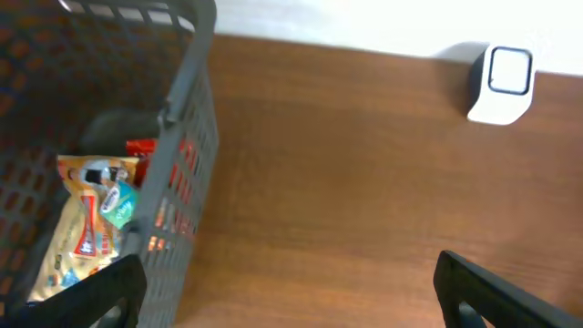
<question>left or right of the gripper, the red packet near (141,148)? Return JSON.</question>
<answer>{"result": "left"}</answer>
